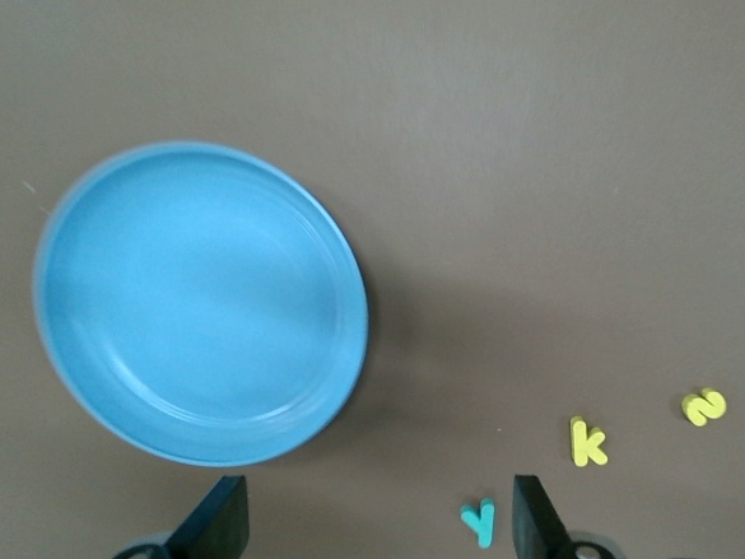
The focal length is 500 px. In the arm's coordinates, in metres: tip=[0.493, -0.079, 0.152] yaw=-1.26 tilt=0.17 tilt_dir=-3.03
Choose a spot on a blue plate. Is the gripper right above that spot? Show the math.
Blue plate: at (205, 304)
Where the gripper would land: (403, 338)
Offset right in the picture ≈ -0.124 m
Offset up in the picture ≈ 0.025 m
Picture right, in the arm's axes = (cos(yaw), sin(yaw)) = (cos(-1.26), sin(-1.26)) = (0.306, -0.952)
Picture up, in the arm's axes = (-sin(yaw), cos(yaw)) = (0.952, 0.306)
Move = offset right × picture right + offset up × picture up = -0.124 × (0.306, -0.952) + 0.025 × (0.952, 0.306) = (-0.014, 0.126) m
New position = tip + move = (0.493, -0.079) + (-0.014, 0.126) = (0.479, 0.047) m
Length of the move = √((-0.014)² + 0.126²) = 0.127 m
Lined up (within 0.02 m)? 0.127 ≥ 0.02, so no
